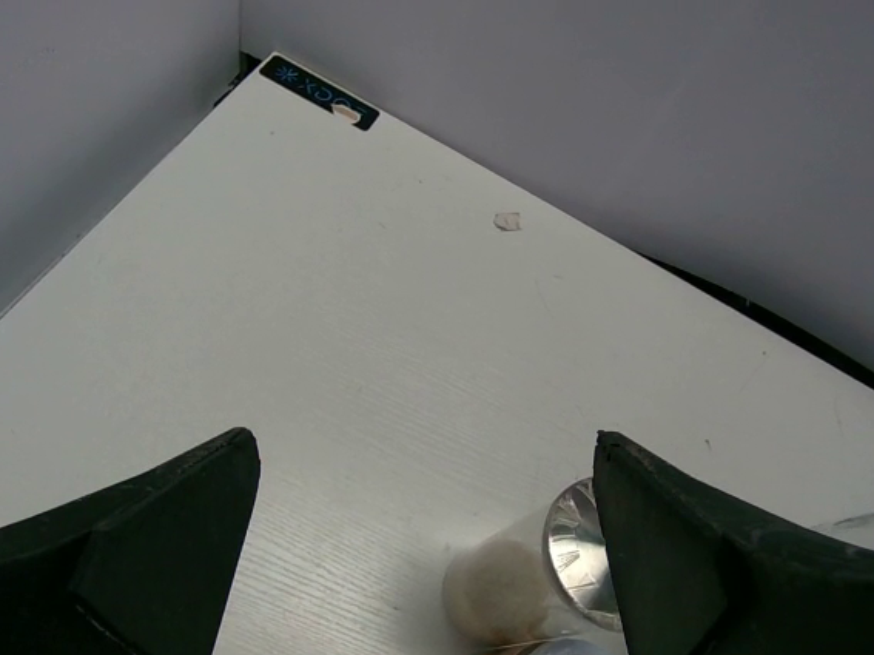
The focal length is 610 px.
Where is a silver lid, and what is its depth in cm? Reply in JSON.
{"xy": [574, 546], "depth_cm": 26.6}
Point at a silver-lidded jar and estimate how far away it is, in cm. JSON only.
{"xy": [534, 581], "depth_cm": 27.7}
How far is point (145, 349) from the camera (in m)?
0.399
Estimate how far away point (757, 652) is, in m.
0.071
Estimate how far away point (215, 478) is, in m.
0.122
